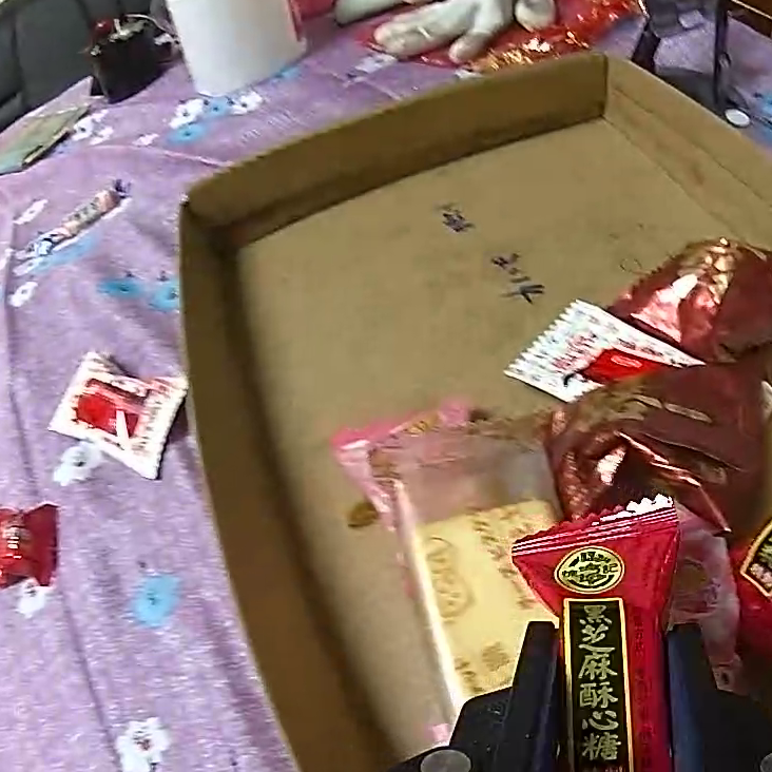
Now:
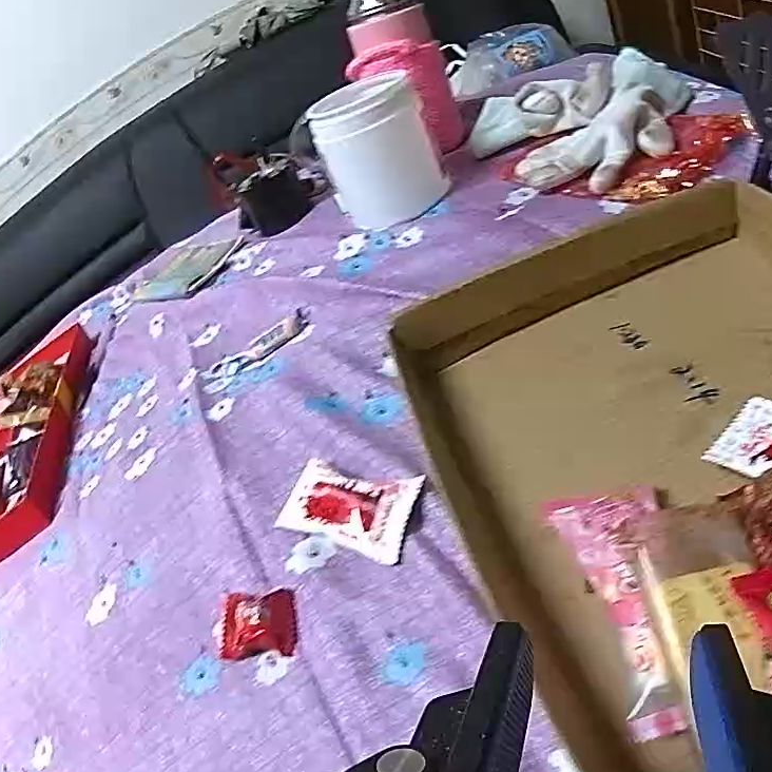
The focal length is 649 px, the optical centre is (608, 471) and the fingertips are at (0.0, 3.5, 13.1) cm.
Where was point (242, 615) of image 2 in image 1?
[5, 535]
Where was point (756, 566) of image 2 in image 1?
[564, 509]
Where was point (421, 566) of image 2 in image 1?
[178, 483]
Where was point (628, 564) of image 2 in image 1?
[384, 498]
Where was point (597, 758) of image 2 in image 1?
[338, 726]
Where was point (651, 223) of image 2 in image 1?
[502, 92]
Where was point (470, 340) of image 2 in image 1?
[276, 215]
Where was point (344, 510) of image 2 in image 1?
[110, 413]
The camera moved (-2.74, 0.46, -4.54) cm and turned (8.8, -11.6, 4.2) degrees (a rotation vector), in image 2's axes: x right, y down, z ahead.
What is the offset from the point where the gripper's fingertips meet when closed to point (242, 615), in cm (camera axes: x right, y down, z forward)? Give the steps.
Match in image 1: (5, 535)
Lens distortion: too large to triangulate
Depth by eye ≈ 24.0 cm
Right of the camera ≈ -15.6 cm
Down from the camera ≈ 6.1 cm
Offset = (right, down, depth) - fingertips = (-15.6, 6.1, 24.0) - (0.0, 3.5, 13.1) = (-15.6, 2.6, 10.9) cm
Between the fingers? no
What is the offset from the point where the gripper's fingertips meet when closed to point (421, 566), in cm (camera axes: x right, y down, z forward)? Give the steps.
Match in image 1: (178, 483)
Lens distortion: too large to triangulate
Depth by eye ≈ 25.0 cm
Right of the camera ≈ -7.5 cm
Down from the camera ≈ 3.8 cm
Offset = (right, down, depth) - fingertips = (-7.5, 3.8, 25.0) - (0.0, 3.5, 13.1) = (-7.5, 0.3, 11.9) cm
Between the fingers? no
